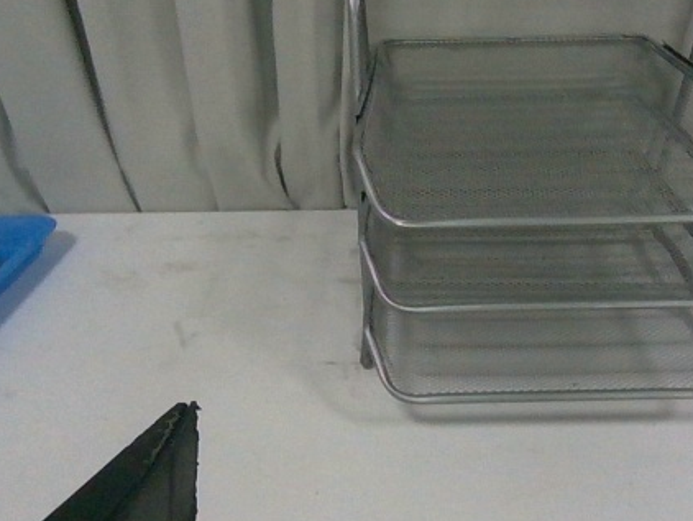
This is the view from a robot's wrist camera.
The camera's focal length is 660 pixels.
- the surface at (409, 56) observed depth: 612 millimetres
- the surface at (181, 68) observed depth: 633 millimetres
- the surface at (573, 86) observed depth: 620 millimetres
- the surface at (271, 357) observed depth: 516 millimetres
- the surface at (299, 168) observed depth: 677 millimetres
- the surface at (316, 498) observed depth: 399 millimetres
